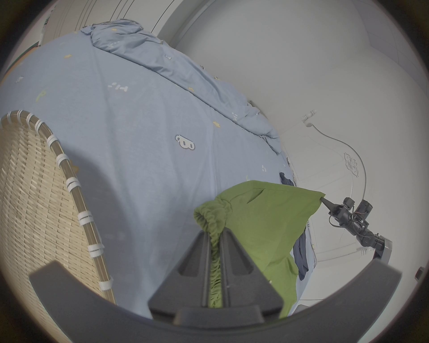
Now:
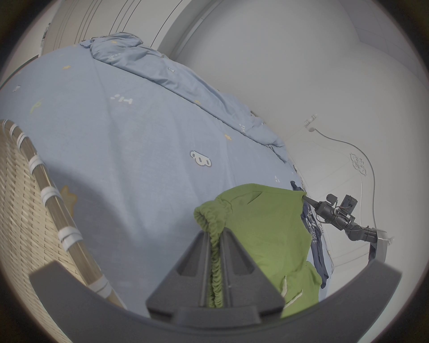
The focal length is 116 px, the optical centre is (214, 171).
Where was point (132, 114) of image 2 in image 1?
[127, 101]
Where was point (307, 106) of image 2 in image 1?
[308, 101]
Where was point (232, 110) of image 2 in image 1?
[225, 98]
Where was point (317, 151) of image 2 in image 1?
[311, 147]
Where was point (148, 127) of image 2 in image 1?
[140, 113]
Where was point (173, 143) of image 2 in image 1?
[161, 127]
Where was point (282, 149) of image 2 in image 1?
[276, 141]
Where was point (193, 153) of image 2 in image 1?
[178, 137]
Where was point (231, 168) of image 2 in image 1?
[214, 153]
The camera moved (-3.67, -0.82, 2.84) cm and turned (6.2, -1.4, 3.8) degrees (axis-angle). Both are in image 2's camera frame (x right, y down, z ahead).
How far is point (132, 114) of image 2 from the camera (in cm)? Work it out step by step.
Same point in image 1: (127, 101)
Lens distortion: too large to triangulate
Depth ≈ 18.3 cm
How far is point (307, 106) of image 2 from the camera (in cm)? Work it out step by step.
Same point in image 1: (308, 101)
Lens distortion: too large to triangulate
Depth ≈ 106.0 cm
